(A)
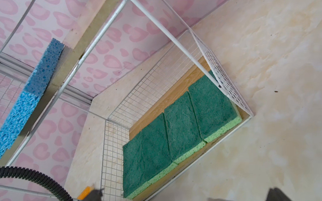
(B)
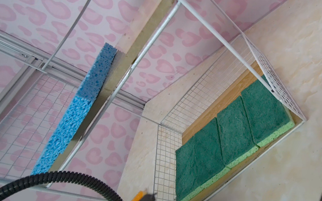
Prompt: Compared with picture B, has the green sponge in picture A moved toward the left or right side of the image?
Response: left

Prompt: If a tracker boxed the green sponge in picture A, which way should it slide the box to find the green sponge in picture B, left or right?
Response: right

